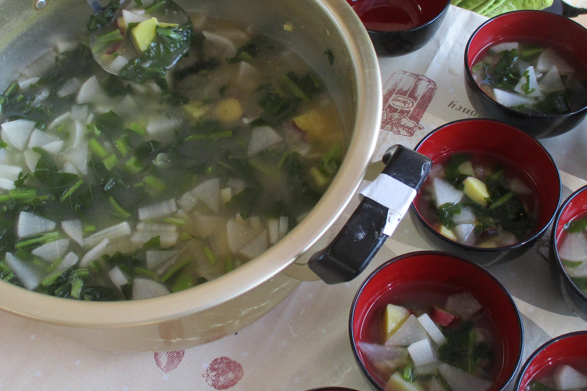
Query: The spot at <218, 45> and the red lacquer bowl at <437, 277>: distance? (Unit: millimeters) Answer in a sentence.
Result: The spot at <218, 45> and the red lacquer bowl at <437, 277> are 258 mm apart.
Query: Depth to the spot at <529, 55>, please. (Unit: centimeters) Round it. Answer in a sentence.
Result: Seen from the camera, the spot at <529, 55> lies at a depth of 57 cm.
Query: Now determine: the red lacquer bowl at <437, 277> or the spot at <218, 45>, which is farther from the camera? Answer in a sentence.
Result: Of the red lacquer bowl at <437, 277> and the spot at <218, 45>, the one farther from the camera is the spot at <218, 45>.
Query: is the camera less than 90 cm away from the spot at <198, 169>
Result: Yes.
